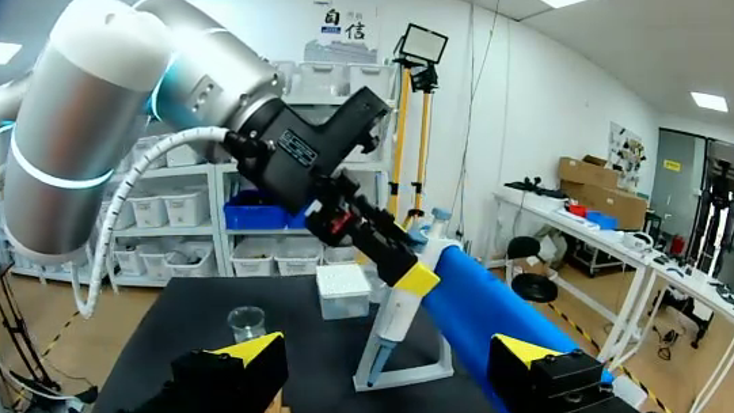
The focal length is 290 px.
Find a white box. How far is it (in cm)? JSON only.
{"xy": [343, 287], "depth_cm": 57.9}
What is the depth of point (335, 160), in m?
0.20
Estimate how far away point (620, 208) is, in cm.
225.8
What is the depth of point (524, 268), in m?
2.13
